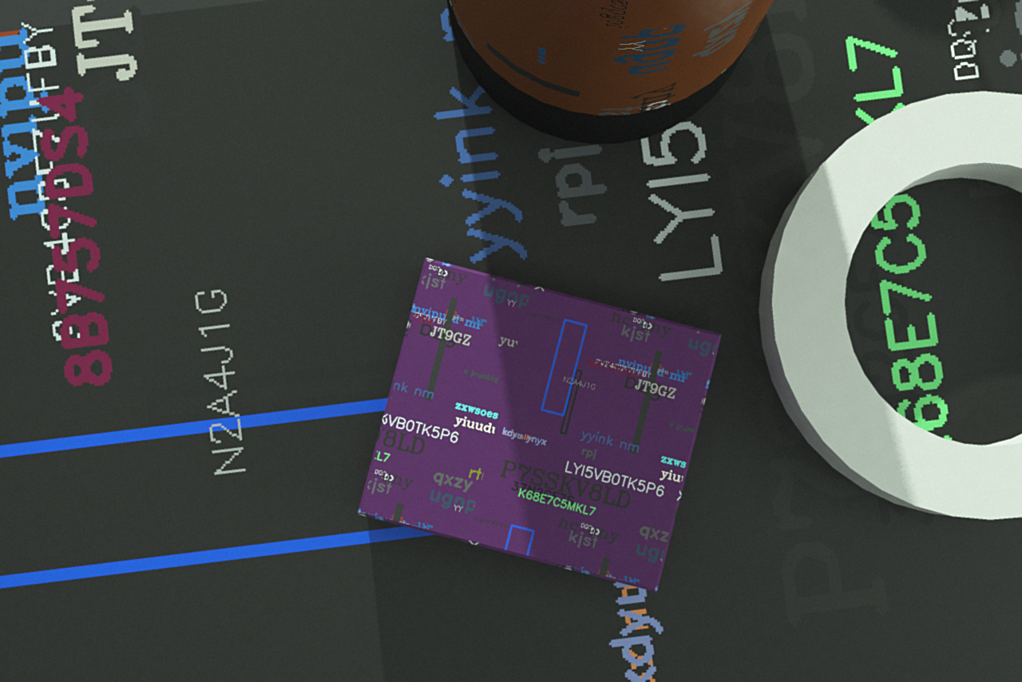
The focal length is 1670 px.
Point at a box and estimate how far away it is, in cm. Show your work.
Location: (540, 425)
Endpoints: (391, 385), (688, 463)
Span in pixels = √((688 - 391)² + (463 - 385)²) = 307 px
Actual span ≈ 8.1 cm
Depth = focal length × actual span / span in pixels = 1670 × 8.1 / 307 = 44.1 cm
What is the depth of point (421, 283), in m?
0.443
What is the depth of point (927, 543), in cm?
46.5
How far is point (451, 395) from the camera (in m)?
0.441
